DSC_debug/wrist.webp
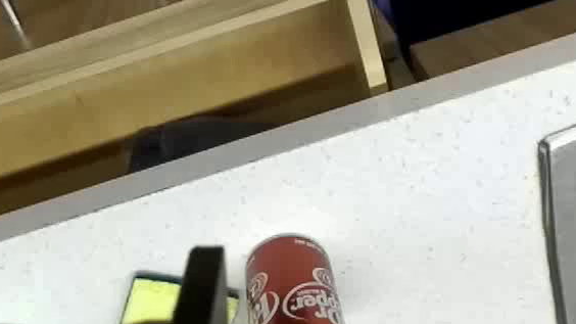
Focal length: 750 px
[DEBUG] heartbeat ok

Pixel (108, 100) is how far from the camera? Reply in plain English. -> I'd estimate 59.7 centimeters.
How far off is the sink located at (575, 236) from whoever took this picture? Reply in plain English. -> Estimated at 51.2 centimeters.
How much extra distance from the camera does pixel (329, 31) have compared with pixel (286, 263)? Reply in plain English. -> It's 11.8 centimeters deeper.
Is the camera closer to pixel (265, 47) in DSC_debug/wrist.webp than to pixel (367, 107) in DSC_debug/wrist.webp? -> No.
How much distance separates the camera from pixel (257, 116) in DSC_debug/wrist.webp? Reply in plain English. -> I'd estimate 59.2 centimeters.
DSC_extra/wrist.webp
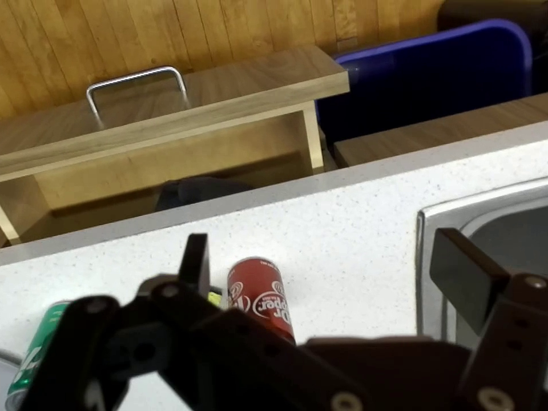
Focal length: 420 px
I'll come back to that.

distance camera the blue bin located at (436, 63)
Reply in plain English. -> The blue bin located at (436, 63) sits about 73.1 centimeters away.
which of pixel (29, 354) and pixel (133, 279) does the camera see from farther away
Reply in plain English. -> pixel (133, 279)
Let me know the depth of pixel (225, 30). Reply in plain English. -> It's roughly 110.0 centimeters from the lens.
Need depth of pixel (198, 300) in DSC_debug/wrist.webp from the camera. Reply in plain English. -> 13.2 centimeters from the camera.
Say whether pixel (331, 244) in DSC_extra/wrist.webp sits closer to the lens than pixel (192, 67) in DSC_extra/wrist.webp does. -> Yes.
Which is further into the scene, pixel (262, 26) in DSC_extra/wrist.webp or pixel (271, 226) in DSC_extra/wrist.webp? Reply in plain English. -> The farther one is pixel (262, 26) in DSC_extra/wrist.webp.
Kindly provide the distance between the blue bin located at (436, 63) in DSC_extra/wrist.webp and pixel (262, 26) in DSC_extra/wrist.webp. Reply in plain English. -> About 53.7 centimeters.
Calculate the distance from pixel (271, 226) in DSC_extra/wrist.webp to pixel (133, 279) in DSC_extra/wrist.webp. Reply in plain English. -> Close to 15.4 centimeters.
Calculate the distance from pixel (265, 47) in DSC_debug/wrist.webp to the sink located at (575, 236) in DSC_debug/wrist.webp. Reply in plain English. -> Roughly 26.7 centimeters.
